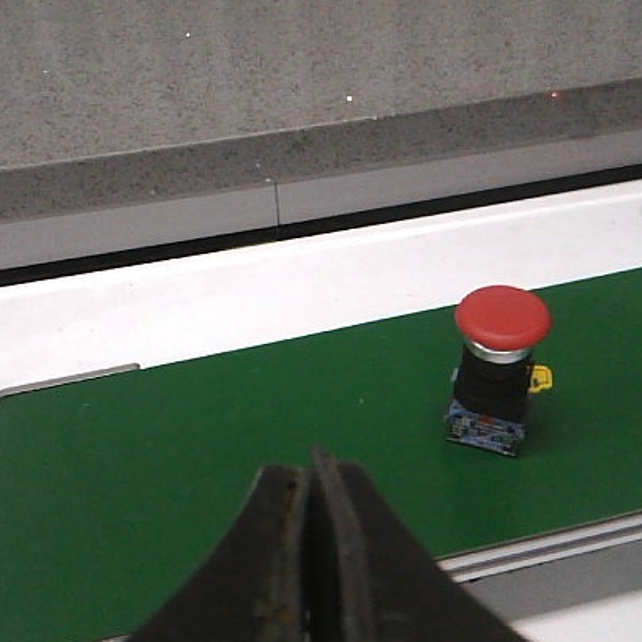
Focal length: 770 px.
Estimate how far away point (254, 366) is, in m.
0.412
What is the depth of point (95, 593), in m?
0.322
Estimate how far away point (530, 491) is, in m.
0.343
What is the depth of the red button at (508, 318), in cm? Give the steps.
True span ≈ 3.8 cm
Opposite edges: (456, 318), (551, 318)
Span in the image = 551 - 456 = 95 px
Distance from the camera = focal length × true span / span in the image = 770 × 3.8 / 95 = 30.8 cm
